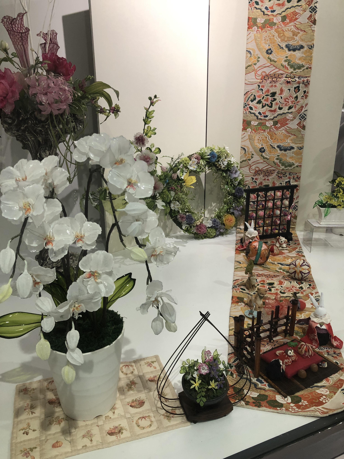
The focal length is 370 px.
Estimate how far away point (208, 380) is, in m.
0.768
